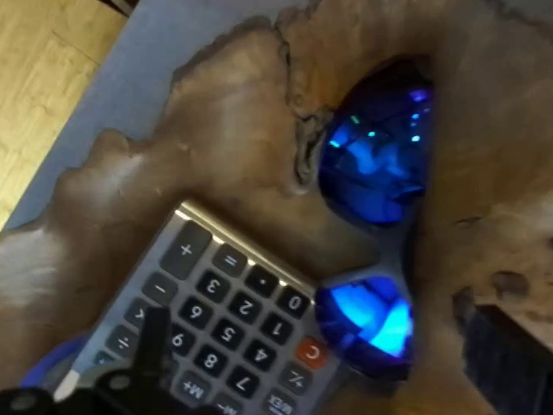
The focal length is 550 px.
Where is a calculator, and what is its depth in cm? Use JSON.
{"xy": [256, 365], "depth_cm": 24.7}
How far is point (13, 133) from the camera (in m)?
1.171
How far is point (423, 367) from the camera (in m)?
0.252
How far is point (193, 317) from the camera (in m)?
0.244
